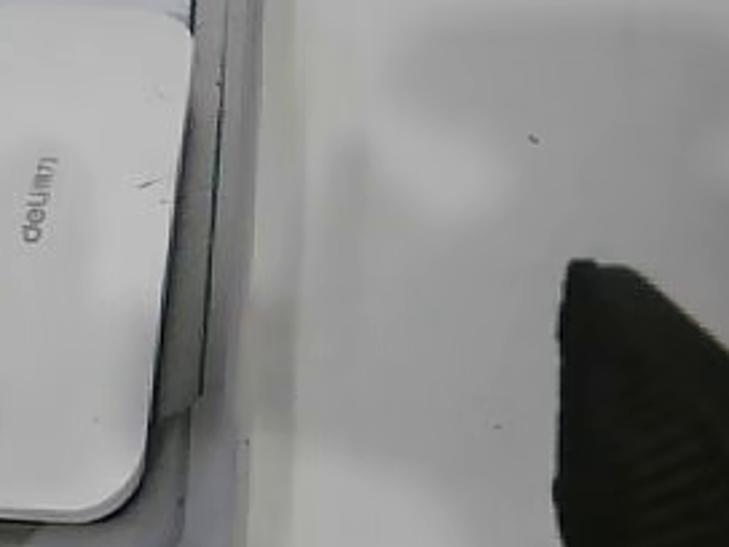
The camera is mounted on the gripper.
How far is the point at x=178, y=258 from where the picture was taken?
Approximately 32.2 centimetres
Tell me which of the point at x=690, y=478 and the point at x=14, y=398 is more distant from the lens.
The point at x=14, y=398
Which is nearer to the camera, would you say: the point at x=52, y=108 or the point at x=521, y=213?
The point at x=52, y=108
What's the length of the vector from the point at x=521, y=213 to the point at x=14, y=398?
Approximately 14.6 centimetres
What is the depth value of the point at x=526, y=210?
Approximately 35.7 centimetres
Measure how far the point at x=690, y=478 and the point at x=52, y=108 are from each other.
Approximately 24.3 centimetres
